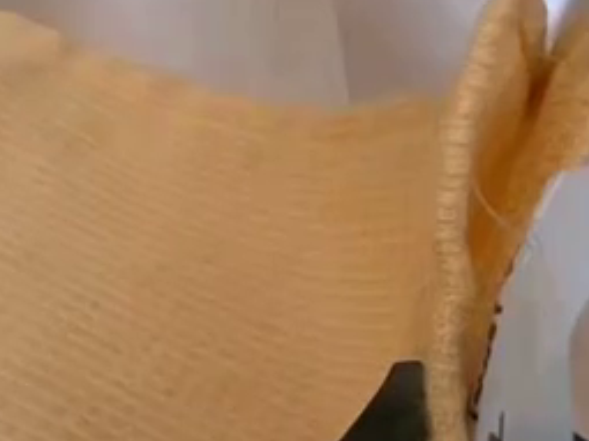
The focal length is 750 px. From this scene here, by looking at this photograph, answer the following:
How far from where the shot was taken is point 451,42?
1.040ft

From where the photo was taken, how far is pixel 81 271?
0.172m

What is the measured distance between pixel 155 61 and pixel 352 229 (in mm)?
96

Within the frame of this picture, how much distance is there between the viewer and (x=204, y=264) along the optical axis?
183mm

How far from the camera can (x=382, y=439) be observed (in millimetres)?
77

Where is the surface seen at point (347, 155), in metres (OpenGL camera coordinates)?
(0.016, 0.018, -0.218)

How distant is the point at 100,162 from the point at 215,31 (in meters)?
0.094

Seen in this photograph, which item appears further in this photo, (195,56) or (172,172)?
(195,56)

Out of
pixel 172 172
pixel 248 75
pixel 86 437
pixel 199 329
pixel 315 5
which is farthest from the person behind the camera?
pixel 315 5

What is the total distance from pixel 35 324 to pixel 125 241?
3.2cm

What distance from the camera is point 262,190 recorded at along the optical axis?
20.8 centimetres

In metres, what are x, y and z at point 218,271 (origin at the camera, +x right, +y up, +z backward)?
(-0.018, -0.013, -0.183)

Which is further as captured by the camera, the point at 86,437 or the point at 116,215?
the point at 116,215

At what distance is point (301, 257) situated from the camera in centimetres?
19.2

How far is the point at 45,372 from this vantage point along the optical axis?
151 mm

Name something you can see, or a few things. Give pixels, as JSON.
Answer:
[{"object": "small tag", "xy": [546, 412]}]

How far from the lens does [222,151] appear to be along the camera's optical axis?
216 millimetres

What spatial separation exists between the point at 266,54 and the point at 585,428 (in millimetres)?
167
